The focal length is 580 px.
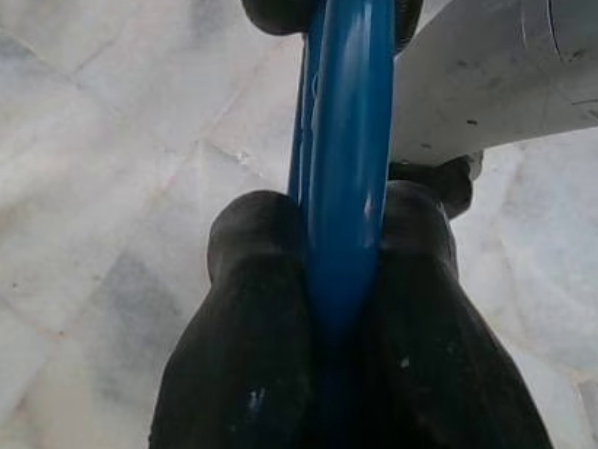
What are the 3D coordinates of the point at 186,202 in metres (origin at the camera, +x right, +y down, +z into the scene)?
(-0.145, -0.028, 0.752)

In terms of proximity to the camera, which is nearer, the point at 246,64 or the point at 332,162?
the point at 332,162

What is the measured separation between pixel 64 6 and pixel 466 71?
0.658 metres

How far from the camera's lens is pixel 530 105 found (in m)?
0.266

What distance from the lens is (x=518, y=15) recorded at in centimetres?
24.4

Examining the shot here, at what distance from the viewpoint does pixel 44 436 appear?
667mm

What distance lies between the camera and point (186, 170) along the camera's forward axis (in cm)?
75.7

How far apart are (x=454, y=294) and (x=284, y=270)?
20 millimetres

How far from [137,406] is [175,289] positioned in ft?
0.482

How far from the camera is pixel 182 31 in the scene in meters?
0.778

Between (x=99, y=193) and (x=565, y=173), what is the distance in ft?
2.161

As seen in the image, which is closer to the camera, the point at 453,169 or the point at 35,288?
the point at 453,169

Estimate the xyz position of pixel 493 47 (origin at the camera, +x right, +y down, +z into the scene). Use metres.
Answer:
(0.085, -0.078, 0.257)

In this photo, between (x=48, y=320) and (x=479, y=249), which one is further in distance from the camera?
(x=479, y=249)

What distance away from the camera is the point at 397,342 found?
0.063 meters

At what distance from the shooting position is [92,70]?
744 mm

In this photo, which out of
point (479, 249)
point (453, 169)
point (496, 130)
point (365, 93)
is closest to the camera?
point (365, 93)

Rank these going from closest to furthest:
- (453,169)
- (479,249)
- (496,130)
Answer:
(496,130)
(453,169)
(479,249)

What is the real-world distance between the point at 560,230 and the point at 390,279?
2.837 ft

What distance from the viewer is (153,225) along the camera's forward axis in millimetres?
743

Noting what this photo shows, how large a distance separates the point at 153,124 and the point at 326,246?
716mm

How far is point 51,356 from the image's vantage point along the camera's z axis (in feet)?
2.228

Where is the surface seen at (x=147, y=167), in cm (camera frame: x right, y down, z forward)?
(-19.4, -7.2, 74.1)
